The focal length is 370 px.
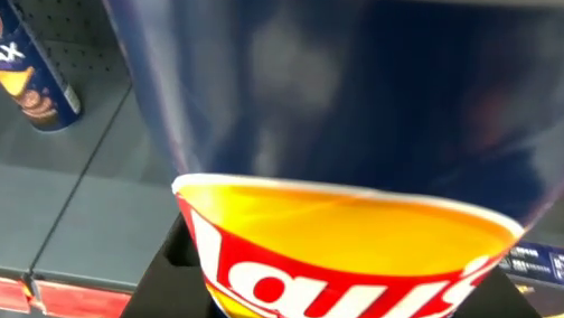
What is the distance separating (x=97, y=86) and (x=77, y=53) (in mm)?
48

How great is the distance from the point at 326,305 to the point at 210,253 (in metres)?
0.021

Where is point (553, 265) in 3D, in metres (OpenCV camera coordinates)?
(0.204, 0.080, 0.266)

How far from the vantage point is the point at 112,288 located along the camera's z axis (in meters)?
0.348

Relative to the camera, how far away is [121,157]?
430 millimetres

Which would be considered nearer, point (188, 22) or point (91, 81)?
point (188, 22)

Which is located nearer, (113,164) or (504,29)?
(504,29)

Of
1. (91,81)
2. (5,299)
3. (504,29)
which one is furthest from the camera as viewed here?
(91,81)

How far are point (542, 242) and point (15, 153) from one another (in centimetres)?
61.4

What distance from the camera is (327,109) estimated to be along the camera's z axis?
40 mm

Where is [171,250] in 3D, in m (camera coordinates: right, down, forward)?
(-0.028, 0.023, 0.090)

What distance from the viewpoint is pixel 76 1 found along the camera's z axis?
1.376ft

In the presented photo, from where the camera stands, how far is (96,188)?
0.407 m

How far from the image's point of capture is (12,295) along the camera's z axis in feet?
1.184

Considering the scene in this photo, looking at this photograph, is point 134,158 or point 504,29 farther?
point 134,158

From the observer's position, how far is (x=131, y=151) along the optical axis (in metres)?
0.434

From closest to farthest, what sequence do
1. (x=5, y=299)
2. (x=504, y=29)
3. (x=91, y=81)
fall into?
(x=504, y=29) < (x=5, y=299) < (x=91, y=81)

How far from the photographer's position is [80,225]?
15.04 inches

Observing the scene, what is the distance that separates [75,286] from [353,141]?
39.3cm

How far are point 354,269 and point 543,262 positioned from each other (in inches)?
11.38

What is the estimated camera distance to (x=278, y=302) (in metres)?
0.063

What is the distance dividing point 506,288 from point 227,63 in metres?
0.080

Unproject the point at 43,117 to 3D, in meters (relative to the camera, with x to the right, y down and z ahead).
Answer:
(-0.282, -0.049, 0.426)
